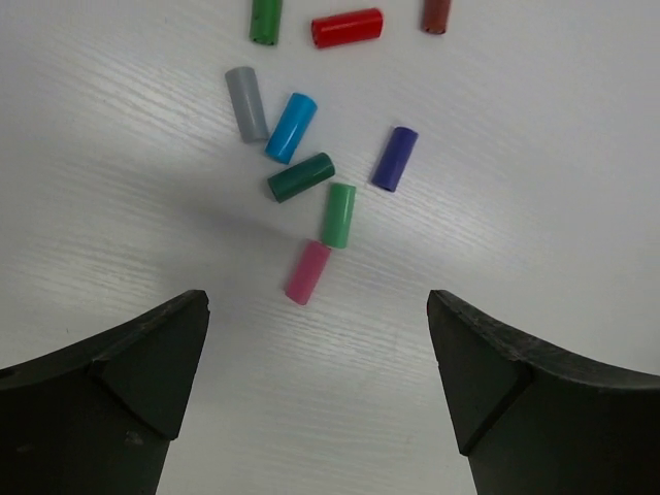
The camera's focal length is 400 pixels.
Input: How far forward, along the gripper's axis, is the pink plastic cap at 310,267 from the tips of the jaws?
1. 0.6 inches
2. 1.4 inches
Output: 2. 1.4 inches
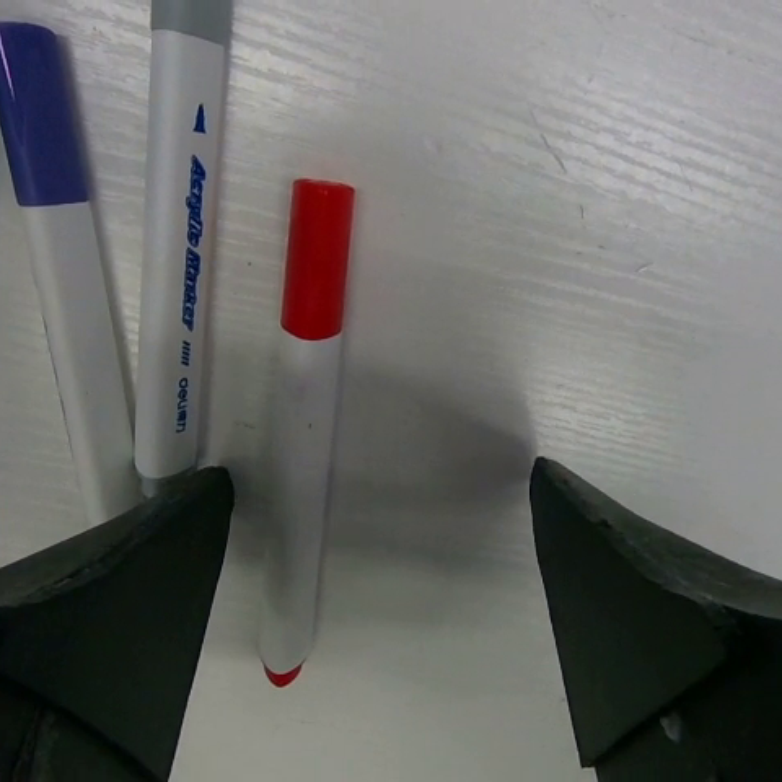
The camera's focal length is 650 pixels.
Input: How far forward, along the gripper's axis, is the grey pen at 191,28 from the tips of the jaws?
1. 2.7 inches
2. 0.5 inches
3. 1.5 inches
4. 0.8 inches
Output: 3. 1.5 inches
